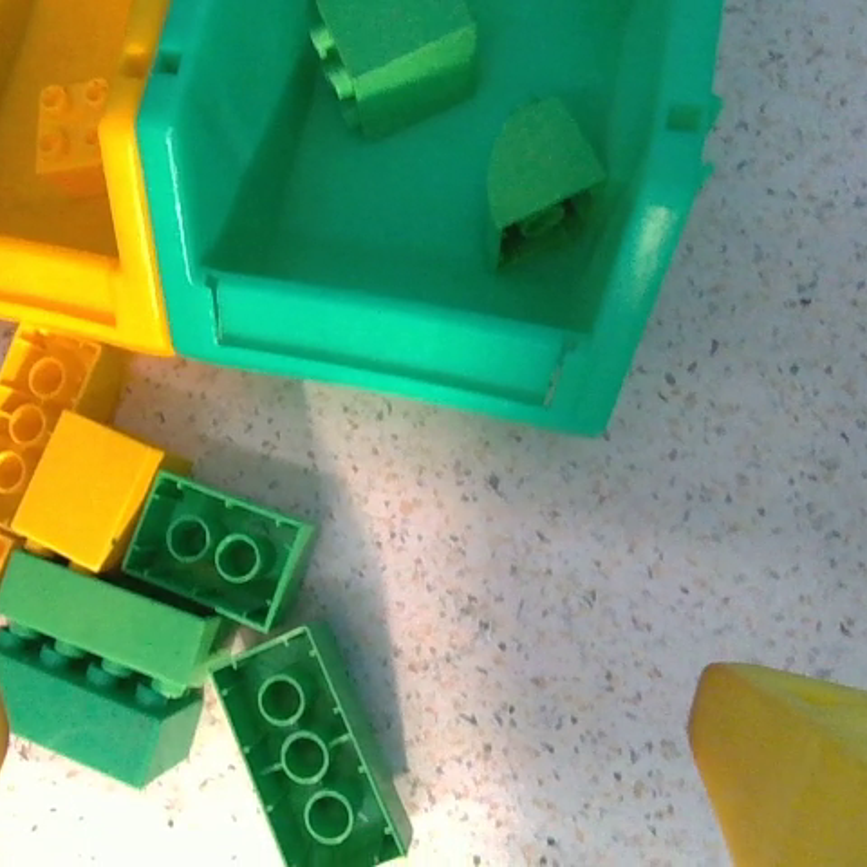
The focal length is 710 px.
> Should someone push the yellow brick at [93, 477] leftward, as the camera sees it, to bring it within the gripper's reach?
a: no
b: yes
a
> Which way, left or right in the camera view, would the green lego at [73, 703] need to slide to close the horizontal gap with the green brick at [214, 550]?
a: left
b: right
b
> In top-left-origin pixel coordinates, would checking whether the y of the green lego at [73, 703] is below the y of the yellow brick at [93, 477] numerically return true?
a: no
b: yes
a
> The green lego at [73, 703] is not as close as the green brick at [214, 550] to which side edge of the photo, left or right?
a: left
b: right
b
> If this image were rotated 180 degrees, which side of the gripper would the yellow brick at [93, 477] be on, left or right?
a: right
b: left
a
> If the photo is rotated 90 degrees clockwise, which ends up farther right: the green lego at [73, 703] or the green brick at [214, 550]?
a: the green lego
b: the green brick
b
